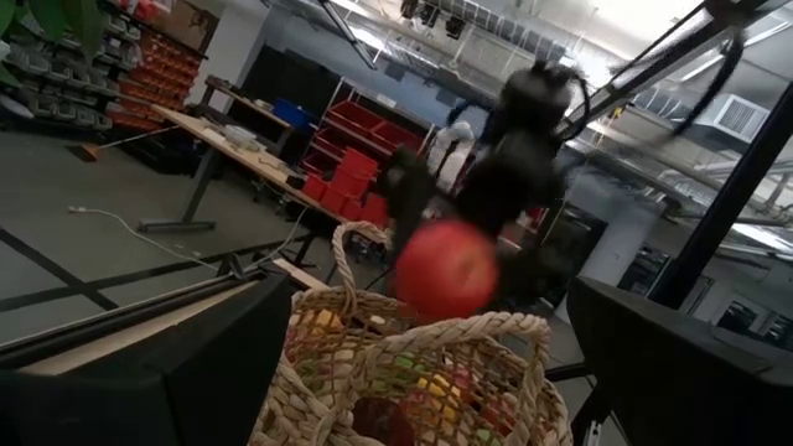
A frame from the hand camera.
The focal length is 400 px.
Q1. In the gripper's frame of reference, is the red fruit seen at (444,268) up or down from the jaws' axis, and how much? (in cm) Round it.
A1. Down: 6 centimetres.

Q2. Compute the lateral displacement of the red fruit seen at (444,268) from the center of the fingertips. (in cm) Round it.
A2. Right: 2 centimetres.

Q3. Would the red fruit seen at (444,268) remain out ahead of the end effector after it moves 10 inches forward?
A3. No.

